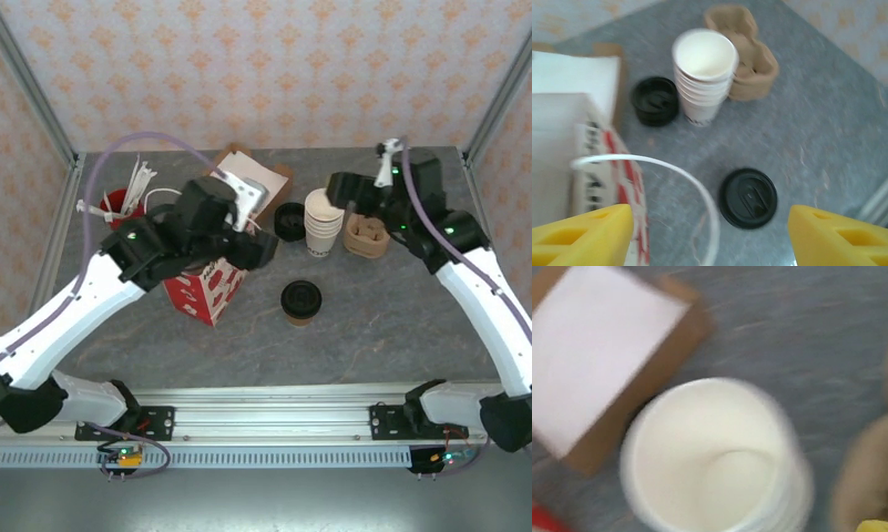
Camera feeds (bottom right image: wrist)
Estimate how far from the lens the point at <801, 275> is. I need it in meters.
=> Around 0.518 m.
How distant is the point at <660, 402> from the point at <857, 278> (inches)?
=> 12.0 in
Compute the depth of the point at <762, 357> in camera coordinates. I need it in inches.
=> Maybe 19.1 in.
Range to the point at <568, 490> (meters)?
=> The depth is 0.477 m.
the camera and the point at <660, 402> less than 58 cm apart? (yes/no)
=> yes
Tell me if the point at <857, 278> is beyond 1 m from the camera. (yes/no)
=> no
